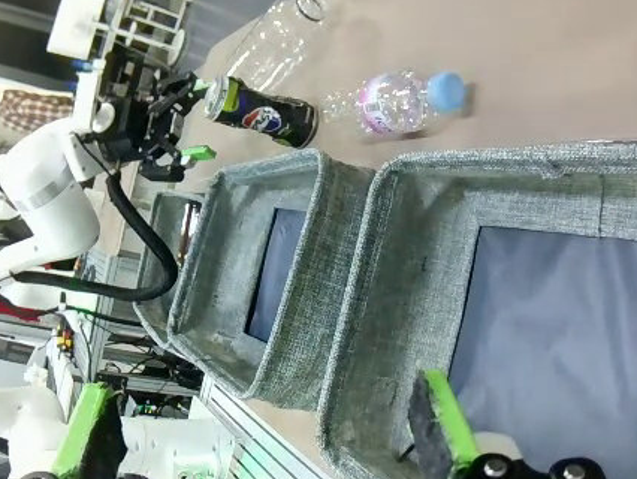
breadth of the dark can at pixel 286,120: 4.5 centimeters.
